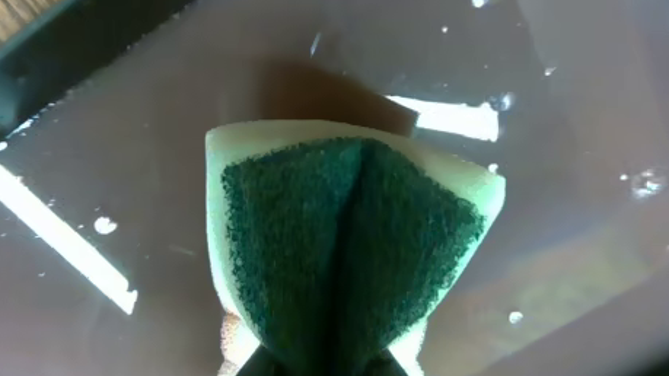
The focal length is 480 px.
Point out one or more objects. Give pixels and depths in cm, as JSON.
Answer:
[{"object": "sponge", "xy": [343, 244], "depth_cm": 8.5}, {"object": "wet black tray", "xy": [583, 118], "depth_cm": 12.1}]

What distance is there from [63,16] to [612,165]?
13.0 centimetres

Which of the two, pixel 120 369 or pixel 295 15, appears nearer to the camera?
pixel 295 15

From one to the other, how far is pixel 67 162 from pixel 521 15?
10.9cm

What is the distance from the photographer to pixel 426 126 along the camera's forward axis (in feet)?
0.38

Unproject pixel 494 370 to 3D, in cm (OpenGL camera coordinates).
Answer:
(5.1, -5.8, -15.1)

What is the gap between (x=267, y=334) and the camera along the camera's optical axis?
7.7 cm

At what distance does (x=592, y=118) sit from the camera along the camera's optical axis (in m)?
0.12

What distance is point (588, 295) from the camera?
0.472ft

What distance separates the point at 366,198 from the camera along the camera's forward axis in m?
0.09

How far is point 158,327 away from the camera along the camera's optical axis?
128 mm

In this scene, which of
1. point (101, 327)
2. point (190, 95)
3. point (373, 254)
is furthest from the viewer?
point (101, 327)

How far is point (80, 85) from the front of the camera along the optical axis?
101 millimetres

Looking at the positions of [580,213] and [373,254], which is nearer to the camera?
[373,254]

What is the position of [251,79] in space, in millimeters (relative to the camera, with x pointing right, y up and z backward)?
(-19, 24, -106)

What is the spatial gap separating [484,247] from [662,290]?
6.3 centimetres

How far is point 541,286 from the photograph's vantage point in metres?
0.14

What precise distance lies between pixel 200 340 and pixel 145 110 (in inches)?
2.62
